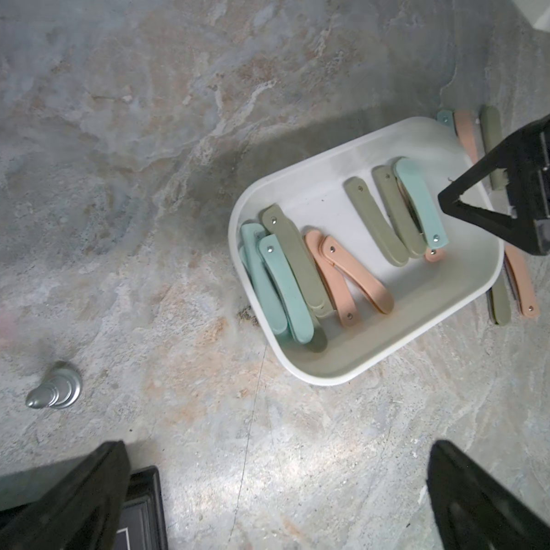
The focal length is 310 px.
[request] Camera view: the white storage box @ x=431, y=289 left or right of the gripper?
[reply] right
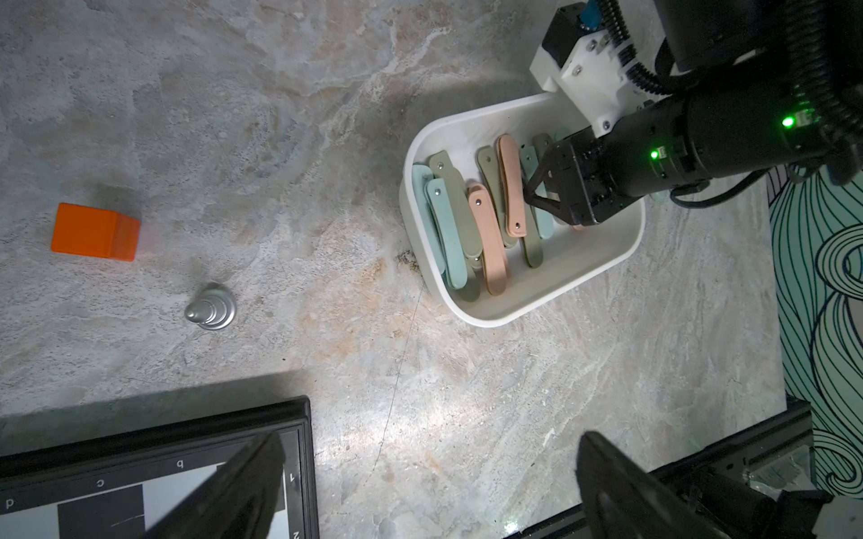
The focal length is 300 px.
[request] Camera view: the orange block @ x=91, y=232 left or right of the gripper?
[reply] left
